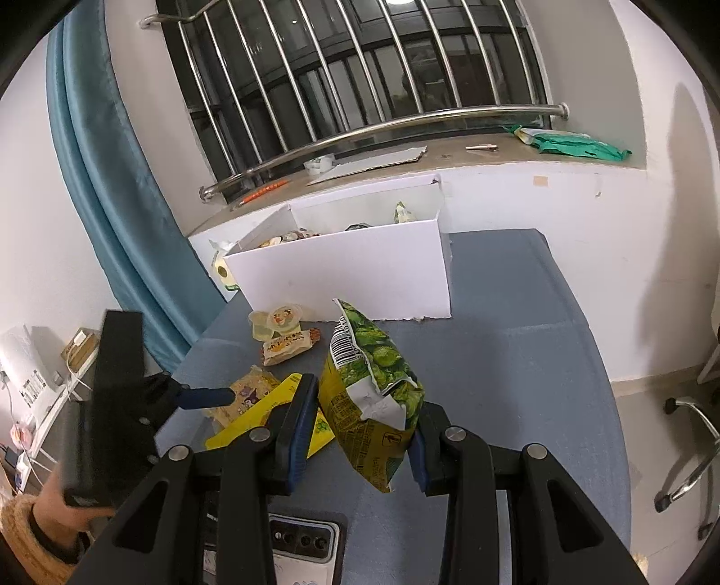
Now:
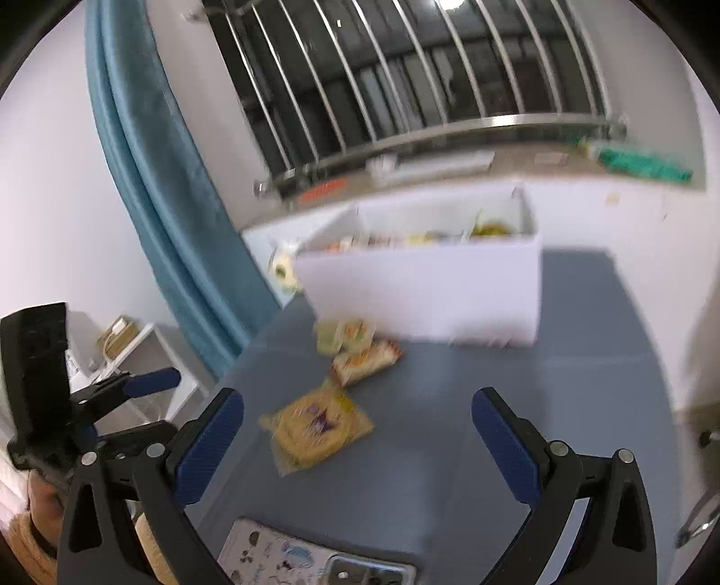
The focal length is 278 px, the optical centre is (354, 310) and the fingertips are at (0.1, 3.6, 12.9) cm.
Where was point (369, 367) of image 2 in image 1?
[289, 349]
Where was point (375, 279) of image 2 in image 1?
[298, 269]
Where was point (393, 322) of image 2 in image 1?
[318, 308]
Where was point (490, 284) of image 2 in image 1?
[396, 263]
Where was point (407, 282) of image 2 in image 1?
[323, 269]
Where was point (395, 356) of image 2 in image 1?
[314, 338]
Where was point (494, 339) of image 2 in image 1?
[411, 315]
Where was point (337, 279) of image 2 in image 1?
[264, 272]
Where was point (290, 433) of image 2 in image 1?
[228, 413]
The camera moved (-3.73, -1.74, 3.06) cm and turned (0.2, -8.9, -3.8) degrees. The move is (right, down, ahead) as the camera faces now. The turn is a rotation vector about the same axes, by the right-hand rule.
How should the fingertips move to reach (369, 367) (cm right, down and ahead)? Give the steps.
Same point in image 1: (289, 349)
Lens distortion: too large to triangulate
Estimated depth ≈ 28.2 cm
Right of the camera = (x − centre x) × depth / focal length = (369 − 354) × 28.2 / 278 = 1.5 cm
Down from the camera = (y − centre y) × depth / focal length = (367 − 310) × 28.2 / 278 = 5.8 cm
From the fingertips = (right, down, depth) − fingertips = (1.5, 5.8, 28.2) − (0.1, 3.6, 12.9) = (1.4, 2.2, 15.3) cm
Between the fingers? no
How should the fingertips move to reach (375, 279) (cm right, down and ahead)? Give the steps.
Same point in image 1: (298, 269)
Lens distortion: too large to triangulate
Estimated depth ≈ 28.8 cm
Right of the camera = (x − centre x) × depth / focal length = (375 − 354) × 28.8 / 278 = 2.2 cm
Down from the camera = (y − centre y) × depth / focal length = (279 − 310) × 28.8 / 278 = -3.2 cm
From the fingertips = (right, down, depth) − fingertips = (2.2, -3.2, 28.8) − (0.1, 3.6, 12.9) = (2.1, -6.8, 15.9) cm
Between the fingers? no
